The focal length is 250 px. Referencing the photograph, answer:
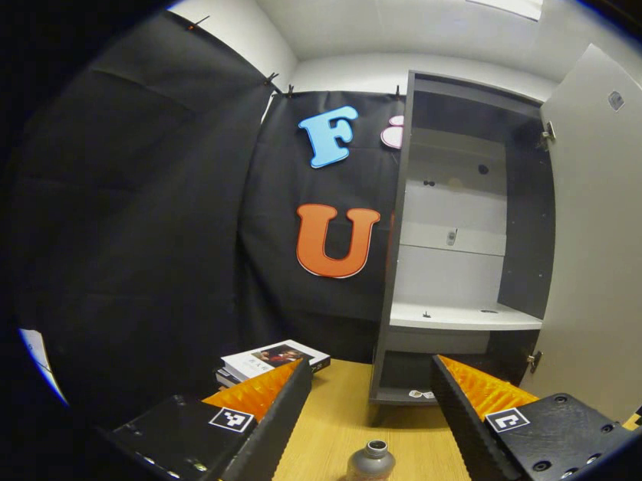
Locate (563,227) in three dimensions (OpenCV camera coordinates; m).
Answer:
(0.452, -0.039, 0.296)

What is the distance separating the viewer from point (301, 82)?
134.1cm

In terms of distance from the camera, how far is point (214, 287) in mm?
814

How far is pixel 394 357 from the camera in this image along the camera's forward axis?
0.561m

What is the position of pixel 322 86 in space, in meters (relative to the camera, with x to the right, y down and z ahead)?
(-0.059, -1.114, 1.284)

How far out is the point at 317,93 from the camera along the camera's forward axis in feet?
3.317

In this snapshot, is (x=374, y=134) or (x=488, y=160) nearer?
(x=488, y=160)

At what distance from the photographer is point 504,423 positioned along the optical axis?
45 millimetres

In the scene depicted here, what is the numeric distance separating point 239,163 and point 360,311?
768 mm

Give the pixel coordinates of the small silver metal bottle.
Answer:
[370,466]

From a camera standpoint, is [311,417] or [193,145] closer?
[311,417]

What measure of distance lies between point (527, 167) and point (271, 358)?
0.876 metres

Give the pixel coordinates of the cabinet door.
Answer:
(621, 236)

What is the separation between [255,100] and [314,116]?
0.285 meters

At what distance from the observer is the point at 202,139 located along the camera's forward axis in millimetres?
725

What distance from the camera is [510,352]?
1.301ft

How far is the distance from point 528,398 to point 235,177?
98.8 centimetres

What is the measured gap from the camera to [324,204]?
0.891 m
